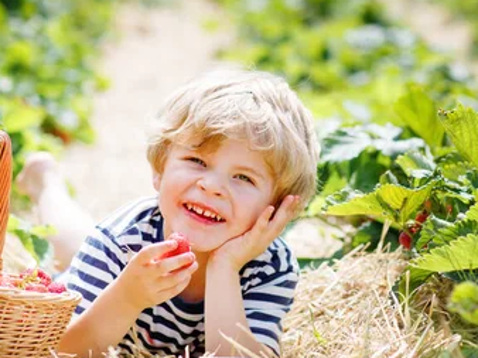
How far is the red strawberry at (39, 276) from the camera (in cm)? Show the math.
Opposite edges: (22, 275), (51, 278)
Physical span ≈ 8.4 cm
Span in pixels = sqrt((51 - 22)^2 + (278 - 275)^2) = 29 px
Focal length ≈ 880 px
Depth = focal length * physical span / span in pixels = 880 * 8.4 / 29 = 254.9 cm
